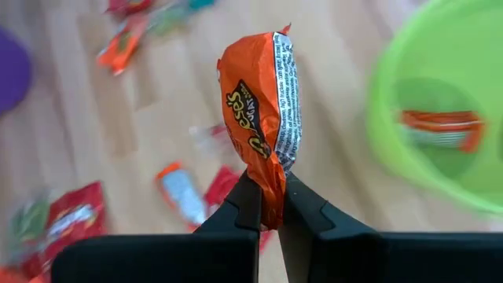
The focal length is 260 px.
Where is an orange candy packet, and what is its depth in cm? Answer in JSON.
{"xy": [257, 67], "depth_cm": 8.7}
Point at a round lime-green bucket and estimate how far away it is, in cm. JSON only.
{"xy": [438, 74], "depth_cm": 25.4}
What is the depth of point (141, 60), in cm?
32.6
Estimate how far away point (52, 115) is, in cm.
33.5
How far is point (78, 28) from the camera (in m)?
0.352
